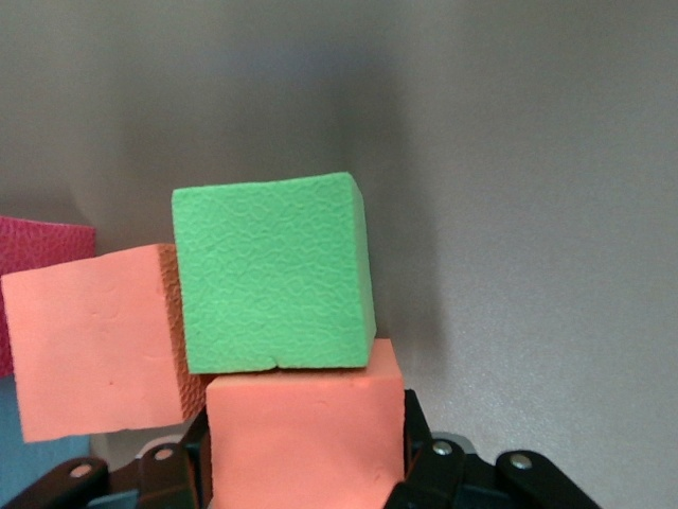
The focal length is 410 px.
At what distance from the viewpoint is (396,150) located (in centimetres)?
18.0

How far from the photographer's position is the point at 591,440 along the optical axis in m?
0.169

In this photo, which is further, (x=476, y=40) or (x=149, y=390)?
(x=476, y=40)

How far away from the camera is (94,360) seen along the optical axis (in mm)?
130

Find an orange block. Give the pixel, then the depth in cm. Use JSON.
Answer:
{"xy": [305, 428], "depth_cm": 12.2}

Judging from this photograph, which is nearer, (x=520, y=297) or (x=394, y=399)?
(x=394, y=399)

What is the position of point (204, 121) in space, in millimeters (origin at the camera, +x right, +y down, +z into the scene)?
(-64, -63, 191)

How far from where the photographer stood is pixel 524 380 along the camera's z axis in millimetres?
173

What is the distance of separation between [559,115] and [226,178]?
0.148 m

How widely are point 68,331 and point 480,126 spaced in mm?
174

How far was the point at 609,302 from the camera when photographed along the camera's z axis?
0.552 feet

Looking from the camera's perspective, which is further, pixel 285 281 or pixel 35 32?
pixel 35 32

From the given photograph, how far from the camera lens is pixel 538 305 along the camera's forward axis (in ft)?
0.564

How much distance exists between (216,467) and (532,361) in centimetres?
13.0

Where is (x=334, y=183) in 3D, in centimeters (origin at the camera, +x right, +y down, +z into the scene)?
(-0.2, -2.1, 12.0)

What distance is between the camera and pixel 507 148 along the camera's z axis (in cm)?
17.4

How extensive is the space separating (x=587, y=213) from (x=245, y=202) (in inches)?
5.49

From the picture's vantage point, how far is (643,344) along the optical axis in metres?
0.167
